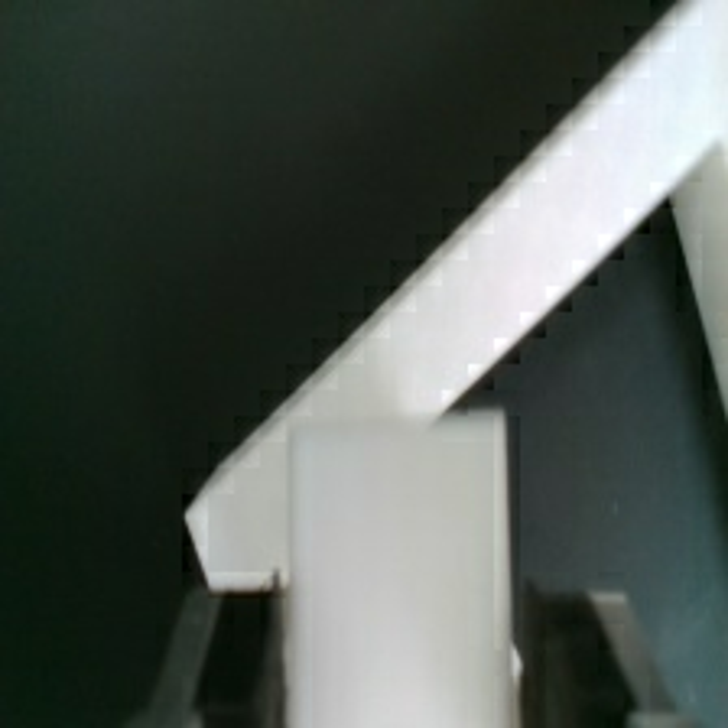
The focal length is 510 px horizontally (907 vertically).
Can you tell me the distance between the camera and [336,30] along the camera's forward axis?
0.525 ft

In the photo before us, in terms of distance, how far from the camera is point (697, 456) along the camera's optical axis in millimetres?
169

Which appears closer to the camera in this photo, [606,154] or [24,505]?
[606,154]

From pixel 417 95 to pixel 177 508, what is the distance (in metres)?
0.11

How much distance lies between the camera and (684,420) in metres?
0.17

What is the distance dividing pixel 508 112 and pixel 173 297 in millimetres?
112

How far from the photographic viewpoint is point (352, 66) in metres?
0.16

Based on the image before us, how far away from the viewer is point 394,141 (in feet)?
0.53

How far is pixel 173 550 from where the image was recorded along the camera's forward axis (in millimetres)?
172

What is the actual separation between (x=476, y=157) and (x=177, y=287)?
9.9 cm

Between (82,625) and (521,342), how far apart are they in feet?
0.51

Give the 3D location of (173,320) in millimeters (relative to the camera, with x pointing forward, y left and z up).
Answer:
(167, 63, 7)

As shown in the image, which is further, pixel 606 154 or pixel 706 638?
pixel 706 638

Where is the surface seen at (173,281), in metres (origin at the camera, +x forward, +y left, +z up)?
(0.166, 0.063, 0.014)

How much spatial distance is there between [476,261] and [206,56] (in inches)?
3.62

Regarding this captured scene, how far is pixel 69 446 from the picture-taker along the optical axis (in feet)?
0.56

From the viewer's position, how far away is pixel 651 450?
0.554 ft

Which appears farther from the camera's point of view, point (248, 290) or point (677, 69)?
point (248, 290)

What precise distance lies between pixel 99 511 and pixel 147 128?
0.07m

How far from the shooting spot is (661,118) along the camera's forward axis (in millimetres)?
132

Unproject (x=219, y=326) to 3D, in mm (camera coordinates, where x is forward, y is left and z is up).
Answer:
(167, 49, 6)
